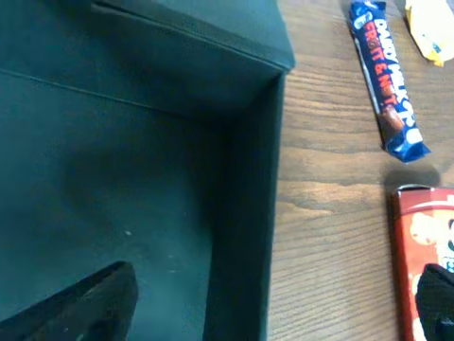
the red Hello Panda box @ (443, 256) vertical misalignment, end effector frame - down by 82mm
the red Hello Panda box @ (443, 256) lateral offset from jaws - right by 124mm
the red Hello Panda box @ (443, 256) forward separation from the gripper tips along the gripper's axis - 102mm
